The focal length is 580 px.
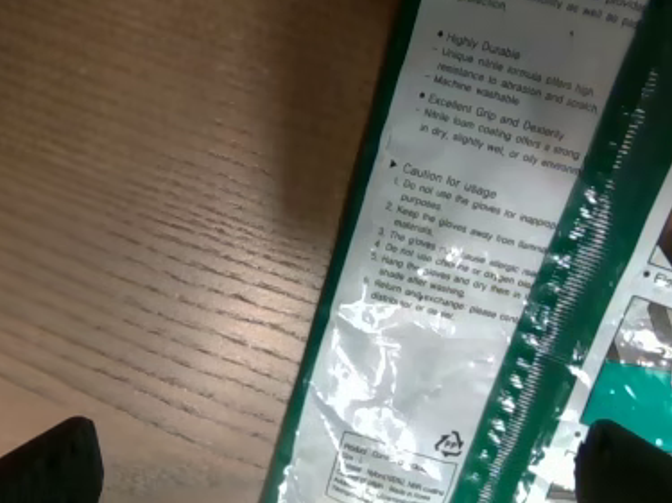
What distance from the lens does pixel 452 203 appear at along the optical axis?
149 millimetres

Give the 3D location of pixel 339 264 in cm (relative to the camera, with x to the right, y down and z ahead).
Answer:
(0.1, 0.3, 15.8)

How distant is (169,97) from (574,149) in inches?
4.24

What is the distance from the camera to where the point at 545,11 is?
13.5 cm

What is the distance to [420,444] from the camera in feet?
0.545

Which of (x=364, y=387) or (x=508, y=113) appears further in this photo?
(x=364, y=387)

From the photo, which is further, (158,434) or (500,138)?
(158,434)

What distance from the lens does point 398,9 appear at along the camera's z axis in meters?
0.150

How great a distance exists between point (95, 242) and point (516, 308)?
0.122 metres

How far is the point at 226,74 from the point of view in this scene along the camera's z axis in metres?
0.158

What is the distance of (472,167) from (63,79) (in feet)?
0.378

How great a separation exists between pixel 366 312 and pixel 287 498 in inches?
2.56

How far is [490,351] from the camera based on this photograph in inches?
6.23

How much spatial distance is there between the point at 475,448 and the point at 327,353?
50 millimetres

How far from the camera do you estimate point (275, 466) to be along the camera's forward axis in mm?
178

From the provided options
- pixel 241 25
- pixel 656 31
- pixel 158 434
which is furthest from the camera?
pixel 158 434

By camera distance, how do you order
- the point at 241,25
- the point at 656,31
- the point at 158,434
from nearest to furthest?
the point at 656,31
the point at 241,25
the point at 158,434

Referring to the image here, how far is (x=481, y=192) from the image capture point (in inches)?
5.81

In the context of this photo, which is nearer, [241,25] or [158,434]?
[241,25]

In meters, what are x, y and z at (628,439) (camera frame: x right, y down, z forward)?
(0.042, 0.027, 0.083)

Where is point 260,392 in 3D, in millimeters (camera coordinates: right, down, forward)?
(-23, 43, 179)

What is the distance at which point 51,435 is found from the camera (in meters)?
0.088

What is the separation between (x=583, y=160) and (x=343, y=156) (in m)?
0.062
